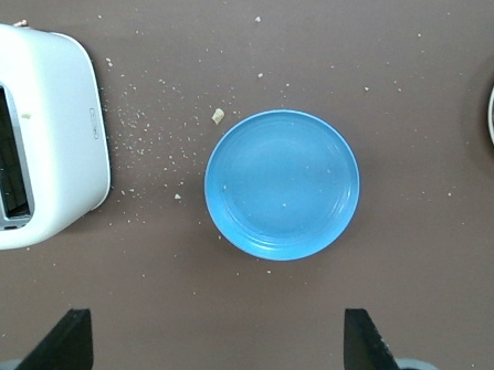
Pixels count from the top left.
Does moving the toaster to the image centre require decreasing its x-coordinate? Answer: no
Which side of centre, left or right, is the only one the toaster is present in? Answer: left
